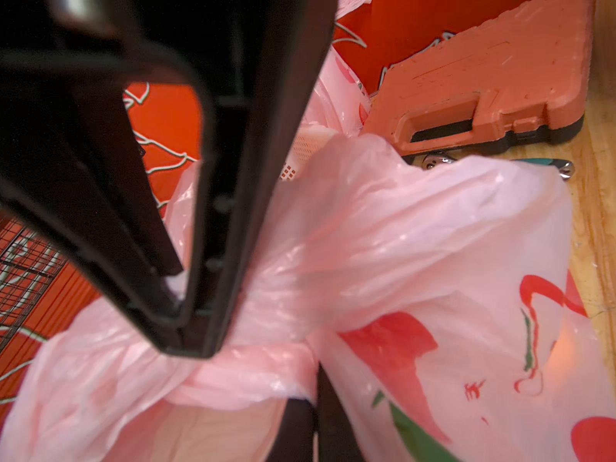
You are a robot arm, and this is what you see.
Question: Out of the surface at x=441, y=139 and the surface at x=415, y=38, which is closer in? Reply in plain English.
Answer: The surface at x=441, y=139 is in front.

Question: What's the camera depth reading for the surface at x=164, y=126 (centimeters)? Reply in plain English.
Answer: Estimated at 62.3 centimetres.

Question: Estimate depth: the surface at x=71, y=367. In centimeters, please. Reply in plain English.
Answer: 7.7 centimetres from the camera.

